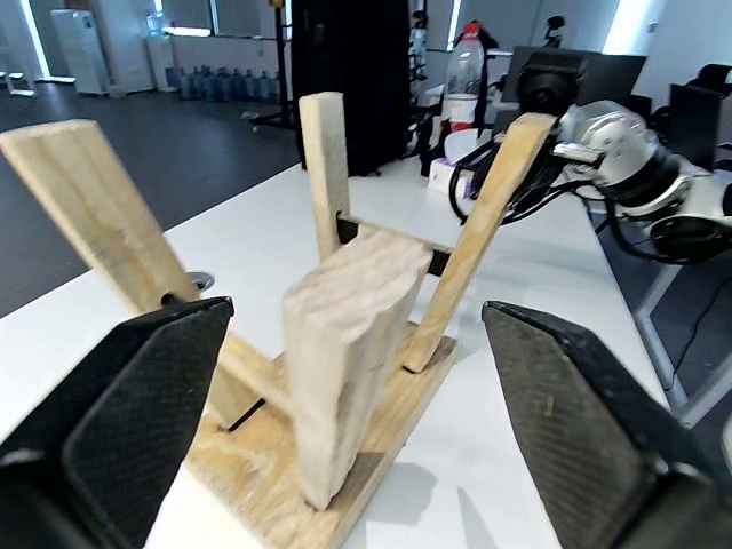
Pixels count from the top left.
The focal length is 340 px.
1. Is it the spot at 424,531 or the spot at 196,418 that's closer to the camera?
The spot at 196,418
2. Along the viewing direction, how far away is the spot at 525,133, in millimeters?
Approximately 197 millimeters
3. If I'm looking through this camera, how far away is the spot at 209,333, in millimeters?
Approximately 89 millimeters
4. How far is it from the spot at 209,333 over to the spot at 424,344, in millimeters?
Approximately 222 millimeters
